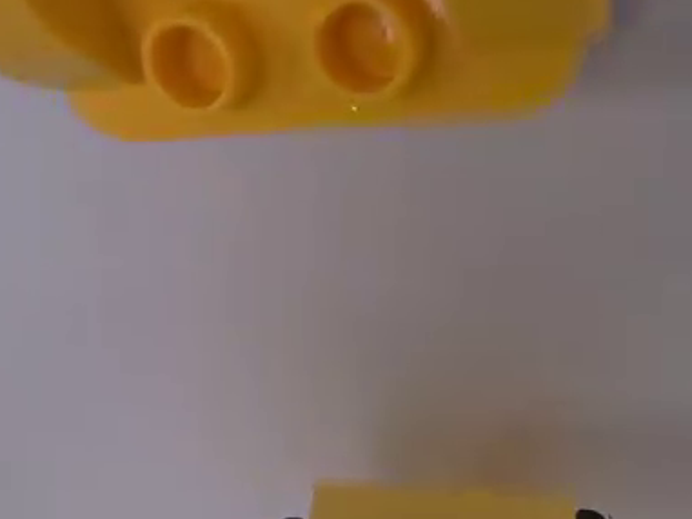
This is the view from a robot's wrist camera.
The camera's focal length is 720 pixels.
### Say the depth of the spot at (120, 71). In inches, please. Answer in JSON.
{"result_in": 2.7}

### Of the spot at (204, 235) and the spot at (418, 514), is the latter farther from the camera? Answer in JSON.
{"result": false}

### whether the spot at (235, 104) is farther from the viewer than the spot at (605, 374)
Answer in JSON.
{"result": false}

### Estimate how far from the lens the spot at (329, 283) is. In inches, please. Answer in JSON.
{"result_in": 4.0}

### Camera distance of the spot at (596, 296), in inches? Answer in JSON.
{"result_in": 3.5}

